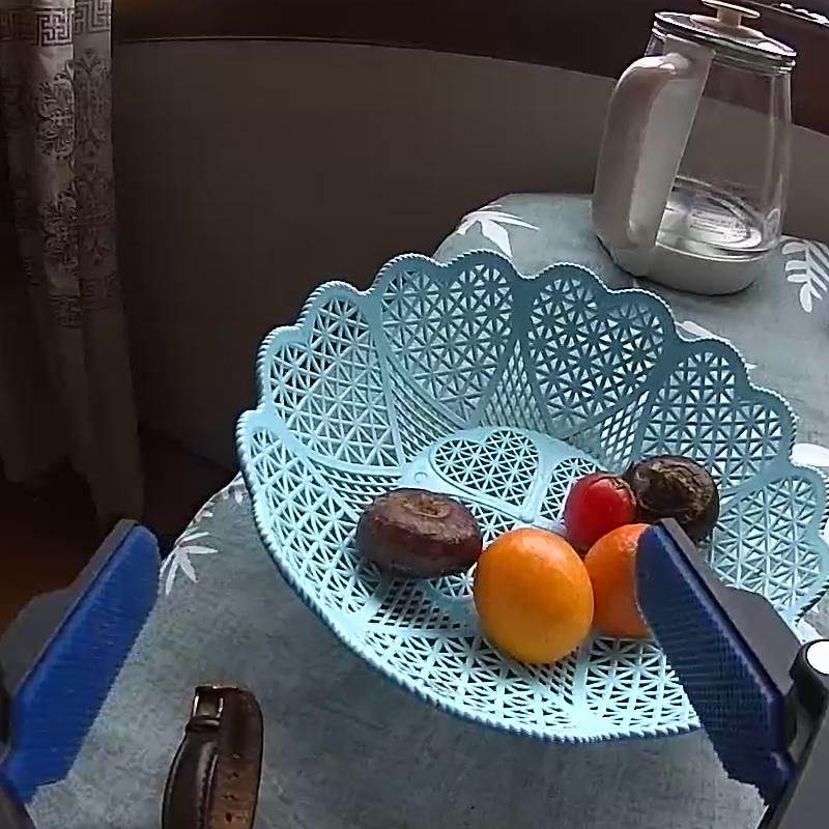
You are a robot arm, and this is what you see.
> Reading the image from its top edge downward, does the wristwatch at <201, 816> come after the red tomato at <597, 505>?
Yes
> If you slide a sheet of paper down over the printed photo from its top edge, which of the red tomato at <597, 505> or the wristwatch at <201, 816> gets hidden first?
The red tomato
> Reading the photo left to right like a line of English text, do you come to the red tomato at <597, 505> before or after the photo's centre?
After
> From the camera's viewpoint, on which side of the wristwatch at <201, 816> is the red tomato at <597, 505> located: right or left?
Right
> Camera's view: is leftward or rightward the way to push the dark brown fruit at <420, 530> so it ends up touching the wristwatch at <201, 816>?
Leftward
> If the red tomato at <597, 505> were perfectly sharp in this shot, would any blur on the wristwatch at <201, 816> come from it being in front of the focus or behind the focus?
In front of the focus
